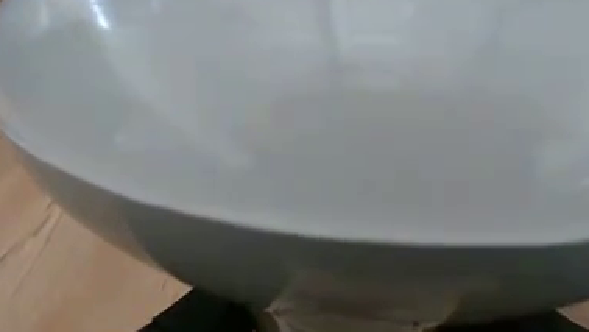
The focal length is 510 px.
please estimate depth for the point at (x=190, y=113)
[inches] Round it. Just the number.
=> 2
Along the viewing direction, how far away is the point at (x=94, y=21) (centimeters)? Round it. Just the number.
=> 6
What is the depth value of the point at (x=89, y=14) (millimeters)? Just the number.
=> 63
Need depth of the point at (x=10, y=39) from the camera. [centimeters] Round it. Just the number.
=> 6
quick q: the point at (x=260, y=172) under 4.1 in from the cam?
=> Yes.
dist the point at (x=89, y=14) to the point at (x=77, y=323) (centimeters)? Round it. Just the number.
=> 21
